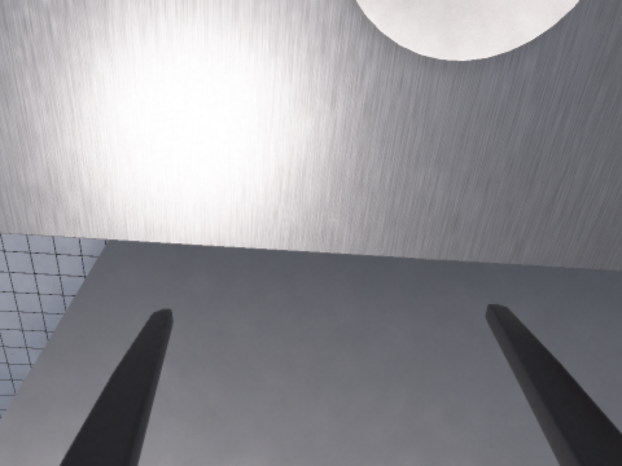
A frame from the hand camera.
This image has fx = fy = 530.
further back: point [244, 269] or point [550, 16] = point [244, 269]
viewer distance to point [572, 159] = 0.406 metres
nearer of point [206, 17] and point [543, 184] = point [206, 17]
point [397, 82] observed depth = 0.373 metres
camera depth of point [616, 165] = 0.409 metres
